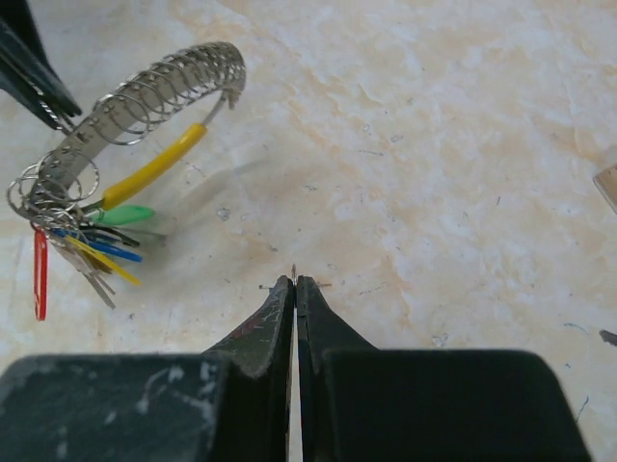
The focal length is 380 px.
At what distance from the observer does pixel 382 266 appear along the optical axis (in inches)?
10.42

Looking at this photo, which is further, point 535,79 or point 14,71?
point 535,79

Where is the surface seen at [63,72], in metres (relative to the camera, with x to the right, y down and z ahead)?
(-0.192, -0.127, 0.292)

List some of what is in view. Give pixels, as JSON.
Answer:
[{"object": "keyring", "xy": [126, 105]}]

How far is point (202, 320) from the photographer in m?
0.245

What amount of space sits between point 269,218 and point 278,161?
0.152ft

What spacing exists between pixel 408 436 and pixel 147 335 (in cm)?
24.2

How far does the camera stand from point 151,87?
0.163 meters

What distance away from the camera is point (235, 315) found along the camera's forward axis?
0.247m

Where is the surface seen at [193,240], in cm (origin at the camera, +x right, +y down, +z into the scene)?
(-7.9, 0.4, 26.0)

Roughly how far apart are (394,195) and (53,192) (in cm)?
21.2

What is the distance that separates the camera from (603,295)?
27.0cm

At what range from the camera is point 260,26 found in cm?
32.0

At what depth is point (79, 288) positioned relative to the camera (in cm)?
24.5

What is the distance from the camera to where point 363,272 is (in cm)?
26.2

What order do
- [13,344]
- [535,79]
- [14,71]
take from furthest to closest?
1. [535,79]
2. [13,344]
3. [14,71]

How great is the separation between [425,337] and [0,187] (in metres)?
0.312

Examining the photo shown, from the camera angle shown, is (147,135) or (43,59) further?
(147,135)
